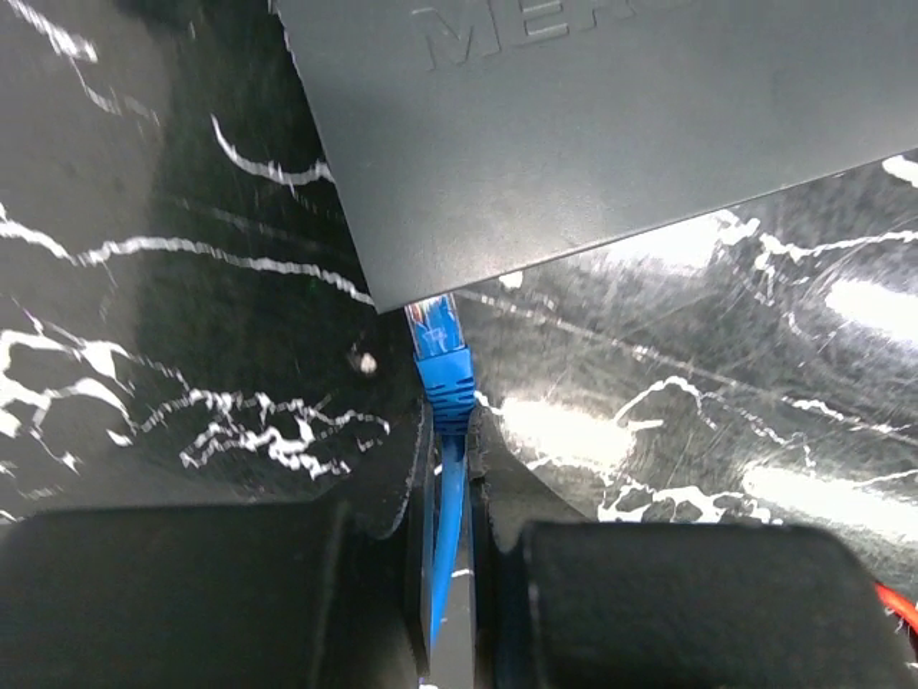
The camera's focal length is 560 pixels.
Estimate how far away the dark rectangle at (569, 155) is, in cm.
12.3
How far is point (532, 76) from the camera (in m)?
0.12
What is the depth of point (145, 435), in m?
0.16
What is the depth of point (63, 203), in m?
0.14
